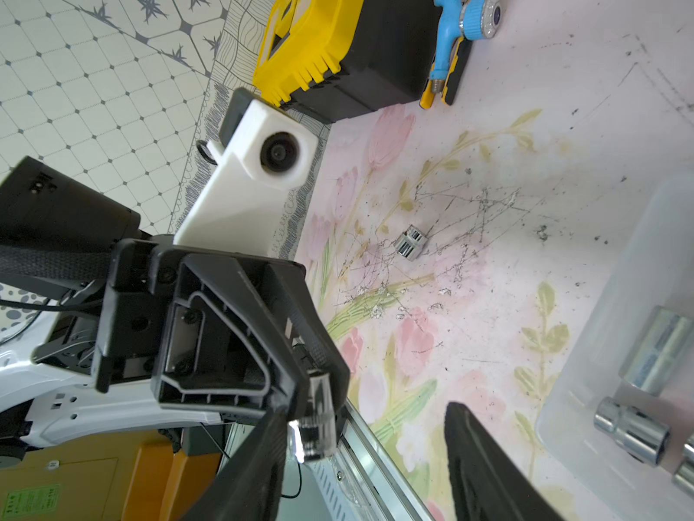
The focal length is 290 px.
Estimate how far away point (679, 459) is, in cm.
16.4
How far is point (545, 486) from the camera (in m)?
0.21
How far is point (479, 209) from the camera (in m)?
0.31
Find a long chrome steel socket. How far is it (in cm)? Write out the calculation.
Location: (638, 433)
Endpoints: (621, 447), (641, 411)
Apparent size = √((641 - 621)² + (447 - 411)²) = 41 px
Physical size ≈ 2.2 cm
Distance = focal length · physical size / apparent size = 290 · 2.2 / 41 = 15.6 cm
